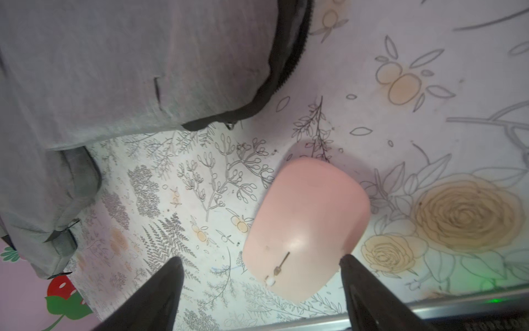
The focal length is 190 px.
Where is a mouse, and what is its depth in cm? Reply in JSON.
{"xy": [306, 229], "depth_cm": 10.8}
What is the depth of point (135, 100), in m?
0.110
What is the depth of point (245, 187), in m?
0.144
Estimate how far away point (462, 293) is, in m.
0.102
